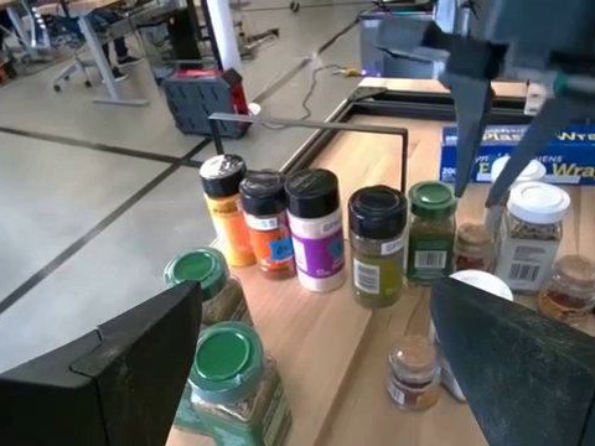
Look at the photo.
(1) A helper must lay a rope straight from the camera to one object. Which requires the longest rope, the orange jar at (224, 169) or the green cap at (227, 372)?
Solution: the orange jar
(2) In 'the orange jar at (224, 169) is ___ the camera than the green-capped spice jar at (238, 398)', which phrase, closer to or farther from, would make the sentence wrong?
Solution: closer to
